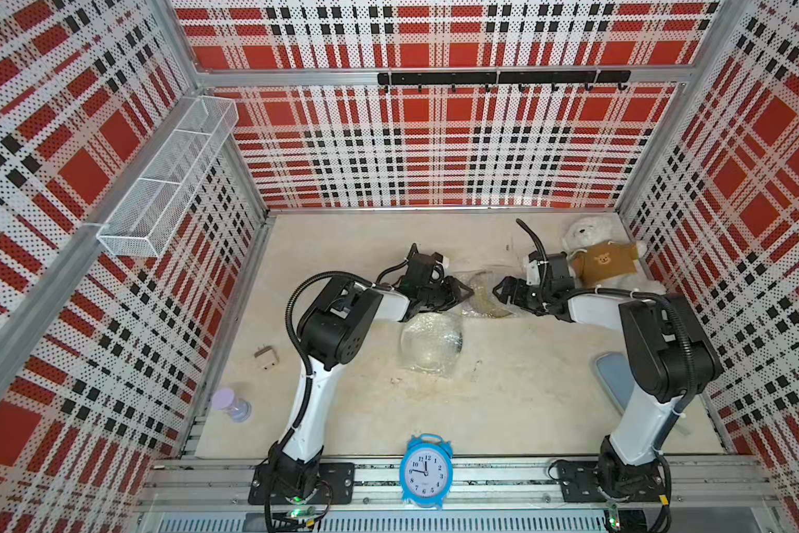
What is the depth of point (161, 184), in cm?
75.8
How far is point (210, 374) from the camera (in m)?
0.935
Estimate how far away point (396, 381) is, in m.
0.883
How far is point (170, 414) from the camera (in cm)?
83.1
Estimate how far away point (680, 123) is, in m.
0.994
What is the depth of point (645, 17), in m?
0.831
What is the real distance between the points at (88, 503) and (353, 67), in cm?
98.0
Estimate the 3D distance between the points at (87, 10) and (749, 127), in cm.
125.8
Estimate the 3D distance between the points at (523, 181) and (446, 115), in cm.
34.9
